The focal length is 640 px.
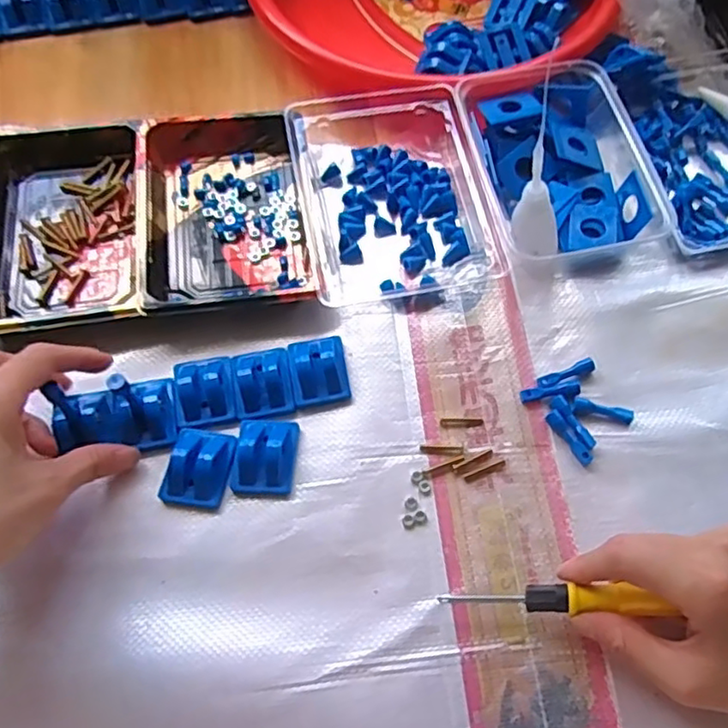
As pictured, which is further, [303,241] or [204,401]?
[303,241]

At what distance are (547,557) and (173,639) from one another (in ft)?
0.667

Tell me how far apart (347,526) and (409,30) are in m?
0.418

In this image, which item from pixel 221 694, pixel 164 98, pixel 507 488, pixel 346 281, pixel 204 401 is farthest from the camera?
pixel 164 98

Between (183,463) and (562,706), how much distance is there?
242 mm

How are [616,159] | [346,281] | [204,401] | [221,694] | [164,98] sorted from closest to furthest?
[221,694], [204,401], [346,281], [616,159], [164,98]

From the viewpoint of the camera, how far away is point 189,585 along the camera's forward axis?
0.354 m

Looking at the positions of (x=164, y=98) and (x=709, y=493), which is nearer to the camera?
(x=709, y=493)

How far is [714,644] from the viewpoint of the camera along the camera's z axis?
0.832 ft

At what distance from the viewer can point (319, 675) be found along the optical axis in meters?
0.316

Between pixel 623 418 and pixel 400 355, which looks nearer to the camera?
pixel 623 418

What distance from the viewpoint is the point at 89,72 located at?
0.570m

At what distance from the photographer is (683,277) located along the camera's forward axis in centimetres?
42.1

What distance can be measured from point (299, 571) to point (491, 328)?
7.58 inches

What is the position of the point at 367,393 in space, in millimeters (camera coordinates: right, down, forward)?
(5, 21, 399)

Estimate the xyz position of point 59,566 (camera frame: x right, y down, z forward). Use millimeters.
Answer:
(-163, 114, 368)

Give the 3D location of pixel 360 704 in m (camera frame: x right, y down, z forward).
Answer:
(0.000, 0.171, 0.304)

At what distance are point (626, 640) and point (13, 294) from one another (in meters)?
0.426

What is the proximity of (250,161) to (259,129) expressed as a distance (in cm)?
2.6

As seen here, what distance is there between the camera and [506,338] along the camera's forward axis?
0.408 metres

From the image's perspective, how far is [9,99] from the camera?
1.835 ft

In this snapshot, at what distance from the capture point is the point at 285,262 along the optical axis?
0.452 m

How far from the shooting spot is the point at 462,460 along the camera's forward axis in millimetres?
370
